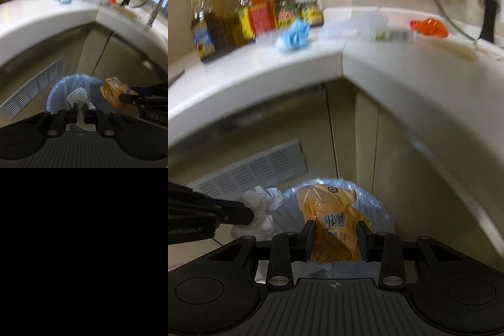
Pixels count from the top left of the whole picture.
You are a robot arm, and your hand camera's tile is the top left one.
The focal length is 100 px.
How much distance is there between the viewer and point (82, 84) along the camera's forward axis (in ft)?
1.23

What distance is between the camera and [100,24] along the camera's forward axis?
9.04 inches

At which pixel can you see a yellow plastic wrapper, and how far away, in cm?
(113, 90), 18.8 cm

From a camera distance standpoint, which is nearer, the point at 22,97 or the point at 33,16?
the point at 33,16

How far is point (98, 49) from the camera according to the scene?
0.30m

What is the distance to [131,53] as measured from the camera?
23.4cm

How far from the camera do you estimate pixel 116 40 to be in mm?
239

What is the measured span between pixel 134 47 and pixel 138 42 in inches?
1.20

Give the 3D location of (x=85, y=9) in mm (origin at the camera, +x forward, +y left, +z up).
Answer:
(154, -5, 154)

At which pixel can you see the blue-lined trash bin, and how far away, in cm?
(57, 93), 31.9 cm

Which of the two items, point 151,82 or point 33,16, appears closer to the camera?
point 33,16

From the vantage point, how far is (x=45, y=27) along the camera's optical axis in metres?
0.11

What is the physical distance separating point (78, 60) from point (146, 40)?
0.25m

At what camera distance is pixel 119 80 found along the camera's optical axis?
0.19 m

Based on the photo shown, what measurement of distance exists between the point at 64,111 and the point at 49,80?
0.619 feet

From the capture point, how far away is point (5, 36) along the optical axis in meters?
0.07

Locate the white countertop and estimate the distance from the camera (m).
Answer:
(38,30), 0.103 m

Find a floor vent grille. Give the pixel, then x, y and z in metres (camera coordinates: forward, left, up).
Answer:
(31,89), at (0.213, 0.129, -0.014)

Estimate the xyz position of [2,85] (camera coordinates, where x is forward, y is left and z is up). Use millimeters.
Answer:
(122, 142, -4)

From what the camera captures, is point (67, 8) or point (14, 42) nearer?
point (14, 42)

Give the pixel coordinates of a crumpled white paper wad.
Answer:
[78, 96]

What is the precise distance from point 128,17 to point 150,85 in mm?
222
